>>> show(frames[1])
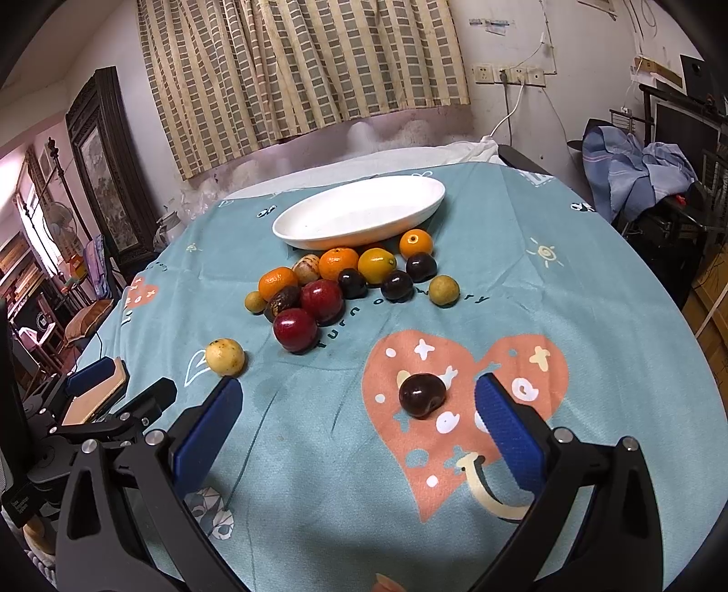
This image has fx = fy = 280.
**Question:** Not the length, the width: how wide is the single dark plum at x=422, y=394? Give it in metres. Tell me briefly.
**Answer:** My estimate is 0.032 meters.

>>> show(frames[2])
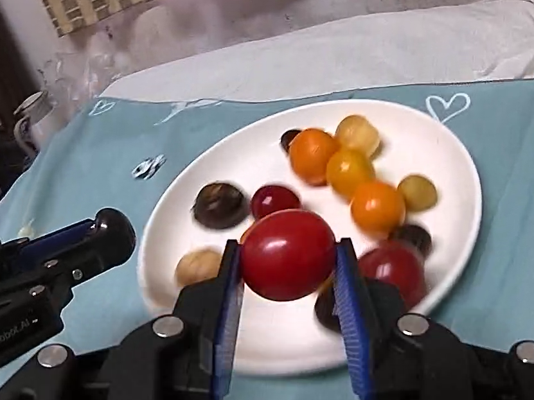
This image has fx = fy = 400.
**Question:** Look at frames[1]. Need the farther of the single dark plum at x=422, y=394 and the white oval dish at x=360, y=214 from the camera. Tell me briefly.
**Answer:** Farther: the white oval dish

